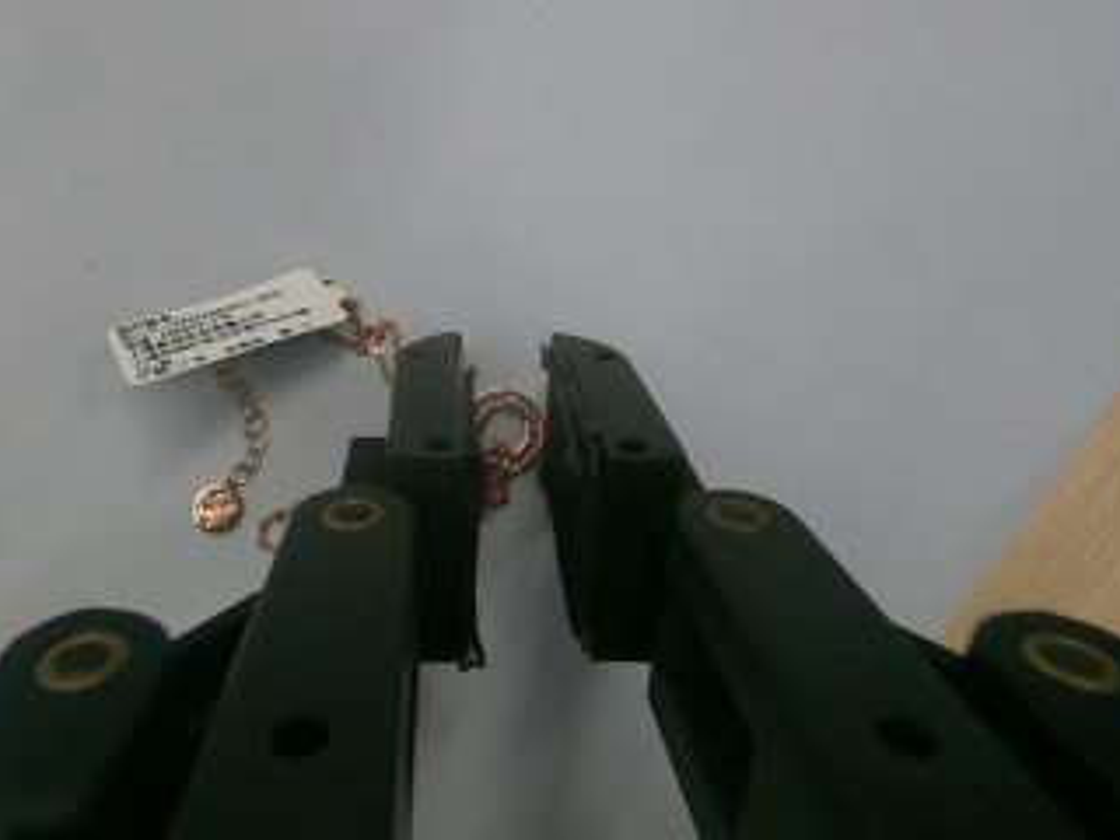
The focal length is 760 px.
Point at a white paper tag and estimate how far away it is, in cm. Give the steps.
Position in the image: (162, 344)
Endpoints: (118, 359), (339, 291)
Apparent size = √((339 - 118)² + (359 - 291)²) = 231 px
Actual size ≈ 3.2 cm
Depth = focal length × actual size / apparent size = 760 × 3.2 / 231 = 10.5 cm
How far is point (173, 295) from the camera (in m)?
0.113
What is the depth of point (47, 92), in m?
0.117
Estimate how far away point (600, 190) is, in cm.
11.8
